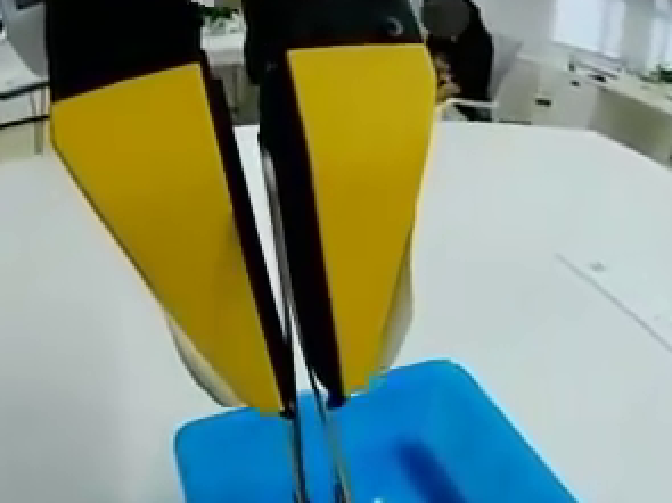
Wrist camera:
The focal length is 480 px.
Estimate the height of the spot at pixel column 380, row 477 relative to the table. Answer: ~0.0 cm
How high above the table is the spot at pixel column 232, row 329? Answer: ~14.9 cm
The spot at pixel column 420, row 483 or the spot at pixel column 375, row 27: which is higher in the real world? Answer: The spot at pixel column 375, row 27
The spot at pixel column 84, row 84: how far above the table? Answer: ~17.7 cm
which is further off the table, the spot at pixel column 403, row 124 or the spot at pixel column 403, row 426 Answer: The spot at pixel column 403, row 124
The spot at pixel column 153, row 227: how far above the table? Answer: ~16.1 cm
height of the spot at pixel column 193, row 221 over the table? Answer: ~16.1 cm
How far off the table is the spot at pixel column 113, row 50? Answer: ~18.1 cm
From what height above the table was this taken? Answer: ~18.6 cm
